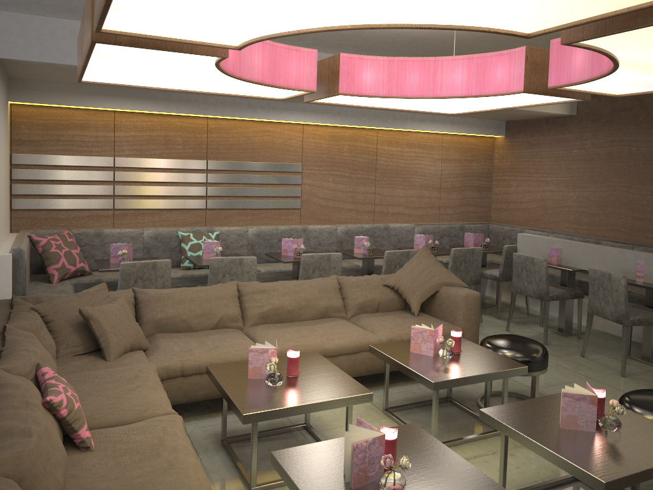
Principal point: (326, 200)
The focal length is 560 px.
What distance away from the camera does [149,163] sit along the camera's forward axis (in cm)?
558

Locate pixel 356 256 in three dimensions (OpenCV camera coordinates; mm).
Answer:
(290, 539, 5406)

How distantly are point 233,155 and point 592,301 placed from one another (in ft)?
12.0

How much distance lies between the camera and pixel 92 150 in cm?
536

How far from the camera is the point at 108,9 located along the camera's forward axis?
1.49 meters

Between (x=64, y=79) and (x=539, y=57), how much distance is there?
3886 mm

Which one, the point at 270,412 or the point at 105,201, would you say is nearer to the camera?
the point at 270,412

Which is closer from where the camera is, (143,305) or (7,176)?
(143,305)

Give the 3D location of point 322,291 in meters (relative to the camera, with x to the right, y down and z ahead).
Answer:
(-0.03, 0.66, 4.13)

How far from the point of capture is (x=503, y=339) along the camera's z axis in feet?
11.7

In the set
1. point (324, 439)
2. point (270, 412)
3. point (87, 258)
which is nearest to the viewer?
point (270, 412)

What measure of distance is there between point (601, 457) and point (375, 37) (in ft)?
10.4

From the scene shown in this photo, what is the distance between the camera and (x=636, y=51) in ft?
6.01

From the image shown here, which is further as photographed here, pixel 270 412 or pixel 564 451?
pixel 270 412

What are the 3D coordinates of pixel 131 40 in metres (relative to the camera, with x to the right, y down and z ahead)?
(-0.68, -0.56, 1.96)

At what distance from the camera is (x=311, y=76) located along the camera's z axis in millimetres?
2989

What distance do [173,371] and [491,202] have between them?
545 cm

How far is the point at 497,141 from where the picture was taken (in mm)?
7464

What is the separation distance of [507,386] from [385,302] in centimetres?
125

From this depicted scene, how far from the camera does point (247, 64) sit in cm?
268

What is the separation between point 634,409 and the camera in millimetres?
2643

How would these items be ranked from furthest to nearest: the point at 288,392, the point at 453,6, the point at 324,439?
1. the point at 324,439
2. the point at 288,392
3. the point at 453,6

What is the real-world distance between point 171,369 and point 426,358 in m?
1.46
